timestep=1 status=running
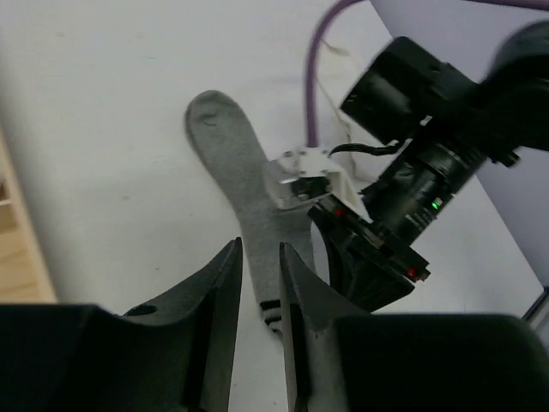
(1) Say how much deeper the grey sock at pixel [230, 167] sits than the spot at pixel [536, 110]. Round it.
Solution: Around 19 cm deeper.
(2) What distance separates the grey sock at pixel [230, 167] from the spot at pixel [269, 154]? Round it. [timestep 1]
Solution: It's about 6 cm.
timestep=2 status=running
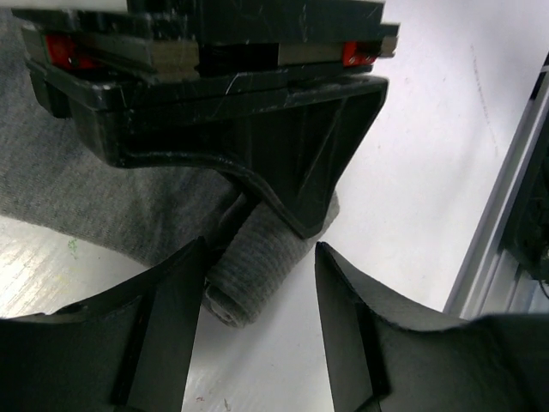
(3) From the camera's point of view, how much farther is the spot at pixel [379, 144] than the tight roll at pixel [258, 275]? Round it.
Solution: The spot at pixel [379, 144] is 9 cm farther back.
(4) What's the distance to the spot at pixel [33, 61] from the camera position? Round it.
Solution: The spot at pixel [33, 61] sits about 9 cm away.
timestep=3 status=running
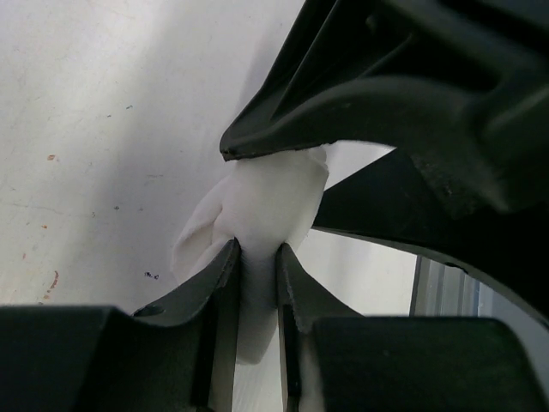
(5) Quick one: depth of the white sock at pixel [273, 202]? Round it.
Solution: It's about 14 cm away.
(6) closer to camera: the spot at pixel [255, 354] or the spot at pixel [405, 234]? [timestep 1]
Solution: The spot at pixel [405, 234], by the look of it.
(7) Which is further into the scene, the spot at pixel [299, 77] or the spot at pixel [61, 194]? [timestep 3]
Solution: The spot at pixel [61, 194] is more distant.
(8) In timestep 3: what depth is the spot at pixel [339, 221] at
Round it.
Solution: Roughly 16 cm.
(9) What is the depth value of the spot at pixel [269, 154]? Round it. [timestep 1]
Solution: It's 42 cm away.
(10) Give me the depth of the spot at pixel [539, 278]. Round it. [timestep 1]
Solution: It's roughly 63 cm from the lens.
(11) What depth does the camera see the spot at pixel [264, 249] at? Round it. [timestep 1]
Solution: Somewhere near 36 cm.
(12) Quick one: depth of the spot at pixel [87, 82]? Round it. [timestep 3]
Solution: Close to 14 cm.
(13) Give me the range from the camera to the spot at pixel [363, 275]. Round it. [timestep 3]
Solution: It's 22 cm away.
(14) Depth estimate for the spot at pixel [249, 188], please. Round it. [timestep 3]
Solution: Looks like 14 cm.
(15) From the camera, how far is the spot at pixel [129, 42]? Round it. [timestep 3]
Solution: Close to 16 cm.
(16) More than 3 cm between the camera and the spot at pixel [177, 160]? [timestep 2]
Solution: Yes.
